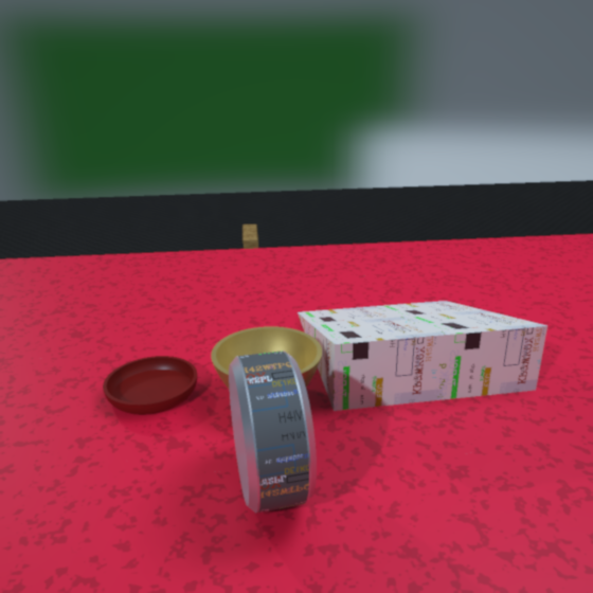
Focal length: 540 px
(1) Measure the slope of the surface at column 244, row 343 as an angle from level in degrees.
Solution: approximately 69 deg
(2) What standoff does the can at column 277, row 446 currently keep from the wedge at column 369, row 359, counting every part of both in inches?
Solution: approximately 1.9in
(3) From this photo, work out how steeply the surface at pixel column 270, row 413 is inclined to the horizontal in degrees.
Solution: approximately 43 deg
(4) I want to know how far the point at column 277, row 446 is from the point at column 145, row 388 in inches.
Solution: approximately 7.4in
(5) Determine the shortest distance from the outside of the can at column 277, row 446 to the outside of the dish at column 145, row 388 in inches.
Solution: approximately 2.6in
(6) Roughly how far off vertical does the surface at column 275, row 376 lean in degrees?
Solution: approximately 74 deg
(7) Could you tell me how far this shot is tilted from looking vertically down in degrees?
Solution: approximately 67 deg
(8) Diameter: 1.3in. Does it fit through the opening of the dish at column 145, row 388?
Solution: yes
